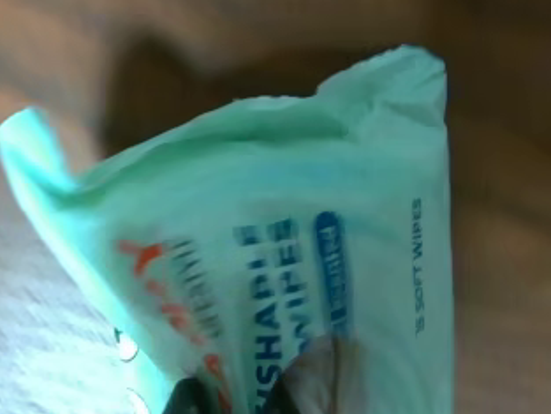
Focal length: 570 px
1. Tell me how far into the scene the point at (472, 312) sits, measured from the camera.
4.9 inches
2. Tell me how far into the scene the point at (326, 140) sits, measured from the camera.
4.1 inches
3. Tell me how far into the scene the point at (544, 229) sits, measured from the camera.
4.9 inches
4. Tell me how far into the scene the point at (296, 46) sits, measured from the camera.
4.5 inches
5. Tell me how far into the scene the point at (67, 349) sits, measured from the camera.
4.8 inches
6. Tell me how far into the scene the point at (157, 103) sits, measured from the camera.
4.5 inches
